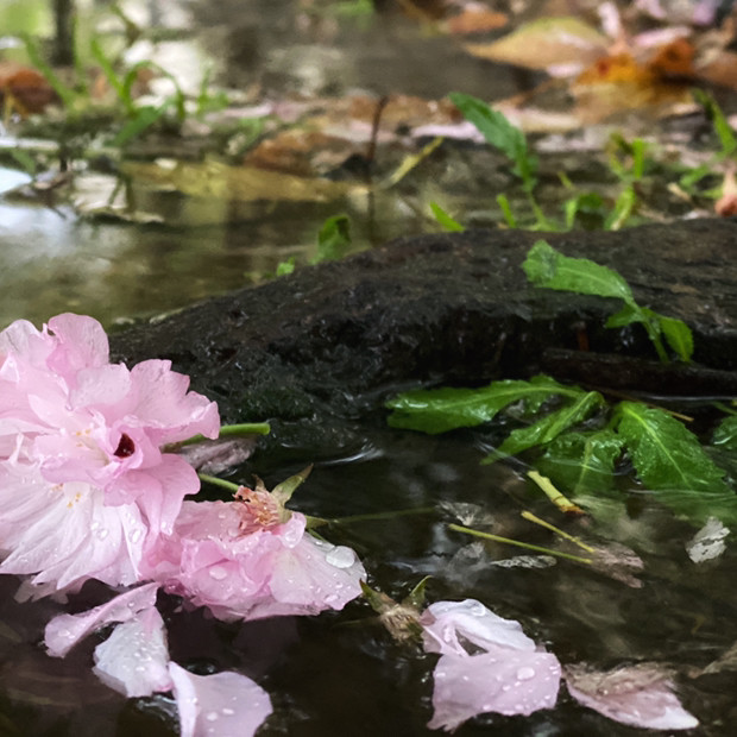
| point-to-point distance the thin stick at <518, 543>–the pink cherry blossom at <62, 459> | 8 cm |
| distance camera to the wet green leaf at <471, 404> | 30 cm |
